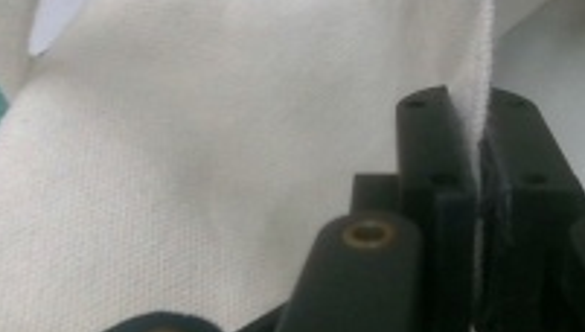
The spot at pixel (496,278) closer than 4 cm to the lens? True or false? False
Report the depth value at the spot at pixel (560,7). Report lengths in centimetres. 20.2 cm
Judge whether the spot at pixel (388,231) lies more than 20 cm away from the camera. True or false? False
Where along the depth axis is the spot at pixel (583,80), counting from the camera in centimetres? 19.1 cm
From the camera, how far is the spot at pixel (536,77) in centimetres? 19.4 cm
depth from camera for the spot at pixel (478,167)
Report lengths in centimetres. 9.6 cm
